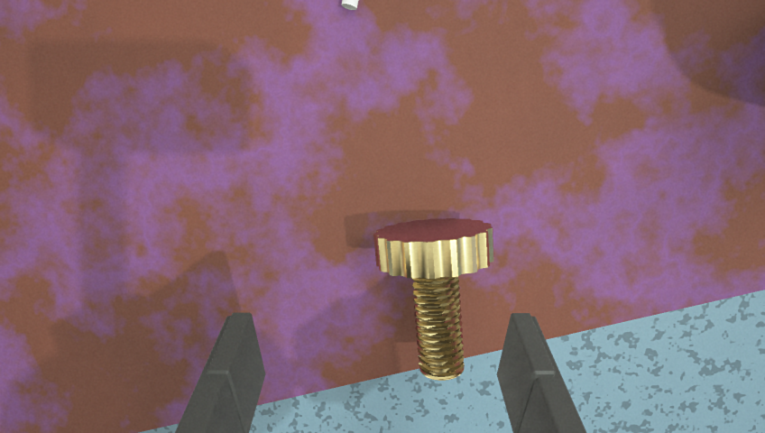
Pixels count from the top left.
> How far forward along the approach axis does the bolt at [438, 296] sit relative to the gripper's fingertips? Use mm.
Roughly 21 mm.
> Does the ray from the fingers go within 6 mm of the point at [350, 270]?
No.
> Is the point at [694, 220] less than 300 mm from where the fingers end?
Yes.
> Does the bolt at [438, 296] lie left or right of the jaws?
Right.
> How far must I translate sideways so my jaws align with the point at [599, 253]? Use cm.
8.2 cm to the right.
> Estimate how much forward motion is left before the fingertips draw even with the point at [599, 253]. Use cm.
Roughly 4.6 cm.
